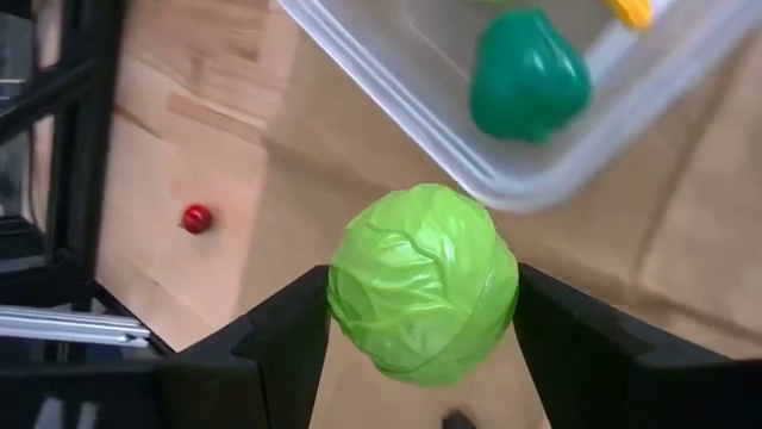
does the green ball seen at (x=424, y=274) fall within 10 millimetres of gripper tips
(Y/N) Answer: N.
